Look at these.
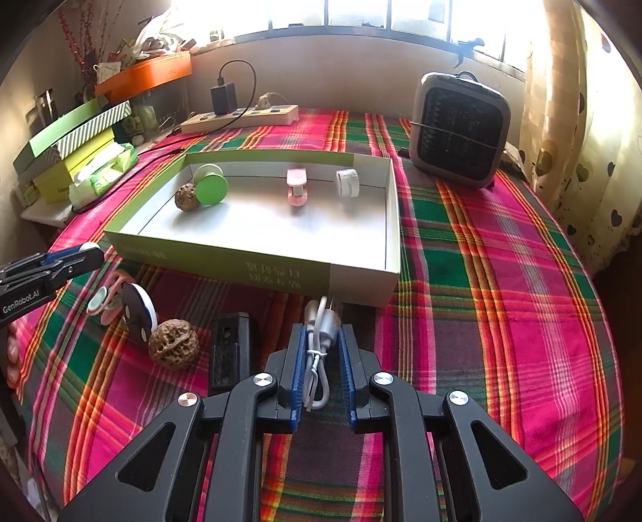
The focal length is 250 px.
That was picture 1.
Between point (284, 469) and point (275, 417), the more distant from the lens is point (284, 469).
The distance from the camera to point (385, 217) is 21.0 cm.
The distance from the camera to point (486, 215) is 22.5 cm.
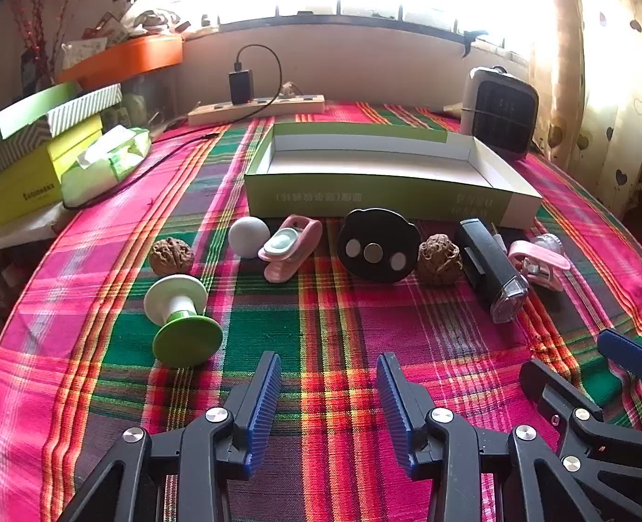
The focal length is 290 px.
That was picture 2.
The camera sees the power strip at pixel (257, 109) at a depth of 46.0 cm.
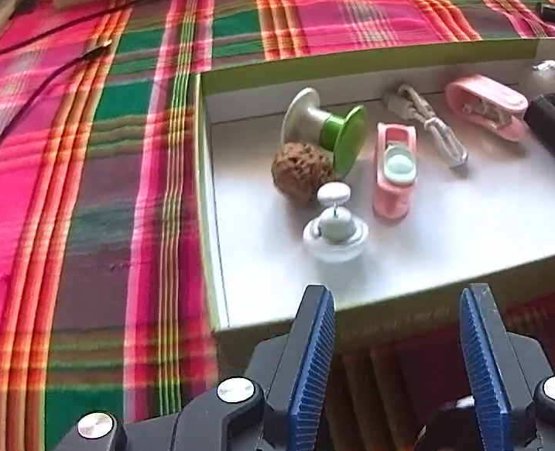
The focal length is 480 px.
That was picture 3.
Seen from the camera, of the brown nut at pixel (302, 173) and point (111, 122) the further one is point (111, 122).
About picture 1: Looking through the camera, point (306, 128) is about 38.5 cm away.
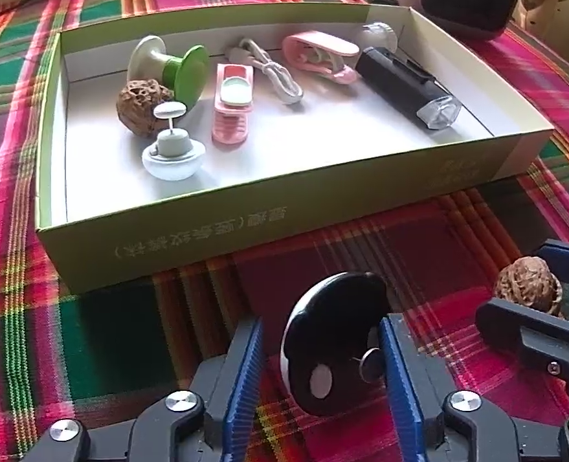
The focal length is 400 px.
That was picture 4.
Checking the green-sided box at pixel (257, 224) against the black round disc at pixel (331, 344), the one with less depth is the black round disc.
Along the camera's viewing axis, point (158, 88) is 16.6 cm out.
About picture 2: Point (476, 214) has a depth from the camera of 20.4 cm.
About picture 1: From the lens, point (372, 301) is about 14.6 cm away.
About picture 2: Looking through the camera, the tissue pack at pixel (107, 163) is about 25.3 cm away.
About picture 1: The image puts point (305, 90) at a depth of 47.6 cm.
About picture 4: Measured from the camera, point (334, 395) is 10.8 cm away.
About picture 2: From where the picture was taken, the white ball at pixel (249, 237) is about 16.8 cm away.
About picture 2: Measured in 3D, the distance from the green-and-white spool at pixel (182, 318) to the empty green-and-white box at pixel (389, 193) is 15.3 cm.
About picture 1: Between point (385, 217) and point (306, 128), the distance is 28.2 cm.
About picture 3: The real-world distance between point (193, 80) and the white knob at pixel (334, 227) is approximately 15.8 cm.
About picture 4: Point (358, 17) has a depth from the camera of 24.5 cm.
